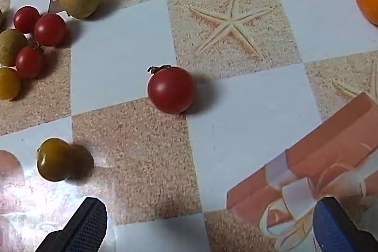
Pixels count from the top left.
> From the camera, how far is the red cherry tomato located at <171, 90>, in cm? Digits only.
13.5
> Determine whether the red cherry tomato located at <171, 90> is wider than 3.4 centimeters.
no
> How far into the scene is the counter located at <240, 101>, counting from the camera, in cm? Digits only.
14.9
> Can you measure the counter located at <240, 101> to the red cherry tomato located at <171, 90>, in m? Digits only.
0.036
